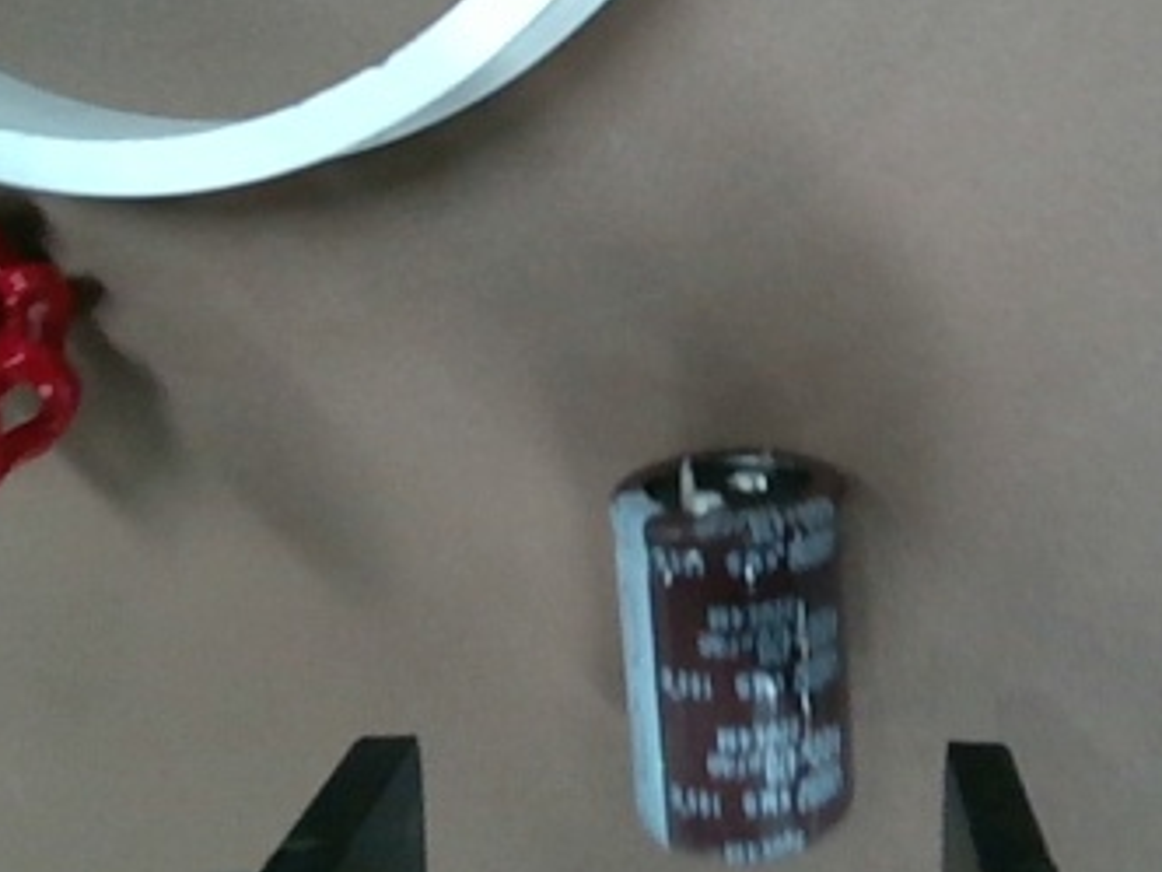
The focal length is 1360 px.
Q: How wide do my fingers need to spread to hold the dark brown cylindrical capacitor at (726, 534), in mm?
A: 28
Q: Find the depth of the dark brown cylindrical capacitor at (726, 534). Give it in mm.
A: 167
